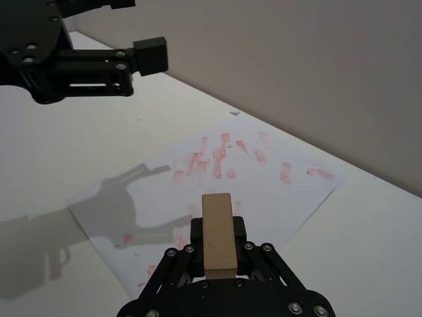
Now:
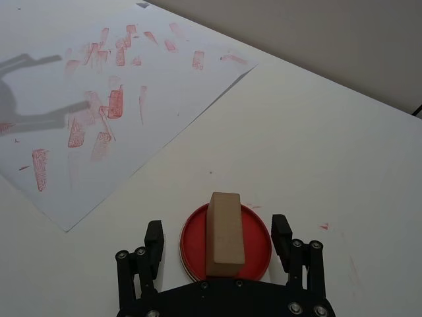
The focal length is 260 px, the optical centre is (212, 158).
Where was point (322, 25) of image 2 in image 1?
[414, 147]
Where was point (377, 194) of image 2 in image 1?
out of view
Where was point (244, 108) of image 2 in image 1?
[334, 232]
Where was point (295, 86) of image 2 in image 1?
[385, 208]
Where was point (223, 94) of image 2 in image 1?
[312, 214]
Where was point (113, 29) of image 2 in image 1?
[210, 138]
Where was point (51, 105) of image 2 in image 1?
[162, 218]
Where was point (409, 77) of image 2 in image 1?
out of view
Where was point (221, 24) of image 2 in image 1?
[306, 133]
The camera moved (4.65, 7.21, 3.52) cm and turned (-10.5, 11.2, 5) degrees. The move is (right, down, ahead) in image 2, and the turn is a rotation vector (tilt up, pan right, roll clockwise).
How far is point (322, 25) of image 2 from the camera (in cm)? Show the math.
Same point in image 1: (414, 147)
Lens distortion: small
Without the rotation = (414, 147) rotated by (10.5, -11.2, -5) degrees = (343, 88)
Disparity in y = 88 − 25 = 63 px
Pixels from centre = 88 − 158 = -70 px
Depth = (focal length × move down − pixels from centre × move ahead) ÷ disparity = (260 × 7.21 − (-70) × 3.52) ÷ 63 = (1874.6 − (-246.4)) ÷ 63 = 2121 ÷ 63 = 33.7 cm
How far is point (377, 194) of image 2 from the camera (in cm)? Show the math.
Same point in image 1: out of view, so can't triangulate
Depth ≈ 24.0 cm
